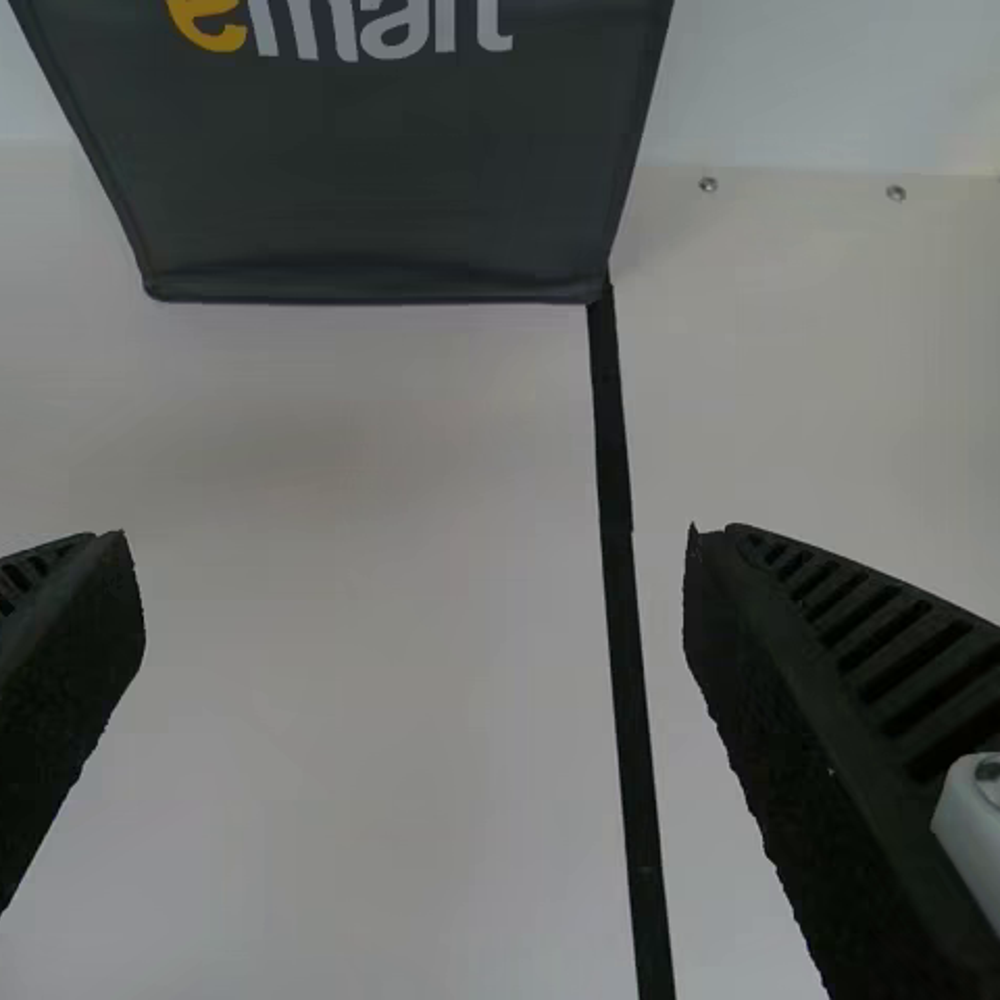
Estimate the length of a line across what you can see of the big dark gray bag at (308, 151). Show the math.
True size ≈ 28.6 cm
Edge pixels: (88, 151), (636, 151)
Size in the image = 636 − 88 = 548 px
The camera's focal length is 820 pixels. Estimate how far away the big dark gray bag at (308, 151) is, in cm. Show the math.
Depth = focal length × true size / size in the image = 820 × 28.6 / 548 = 42.8 cm
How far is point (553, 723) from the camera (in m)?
0.424
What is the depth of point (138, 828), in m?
0.393
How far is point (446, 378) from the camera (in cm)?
51.1
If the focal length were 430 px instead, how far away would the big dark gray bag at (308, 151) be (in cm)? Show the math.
Depth = focal length × true size / size in the image = 430 × 28.6 / 548 = 22.4 cm
